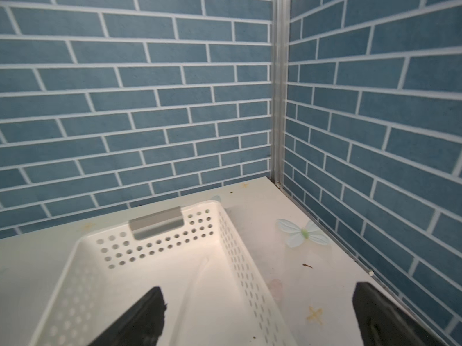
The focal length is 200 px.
Say how far the tool tip is from the white perforated basket at 195,260. Answer: Looks like 295 millimetres.
